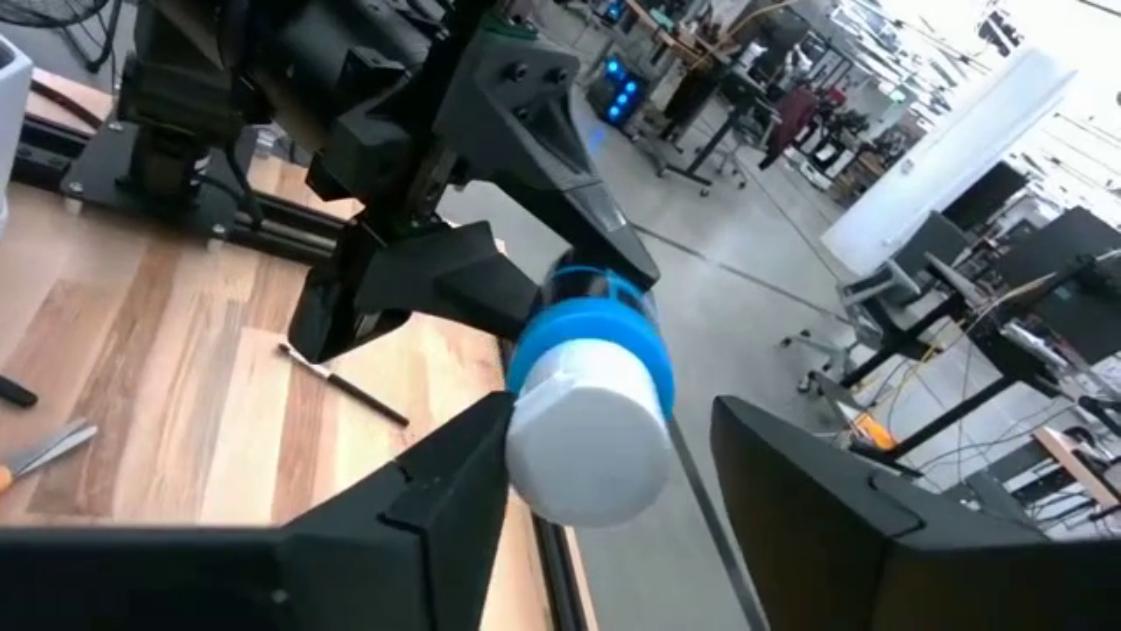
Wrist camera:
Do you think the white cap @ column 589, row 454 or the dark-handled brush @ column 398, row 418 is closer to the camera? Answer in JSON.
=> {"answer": "white cap"}
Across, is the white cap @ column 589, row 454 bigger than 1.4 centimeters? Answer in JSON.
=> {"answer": true}
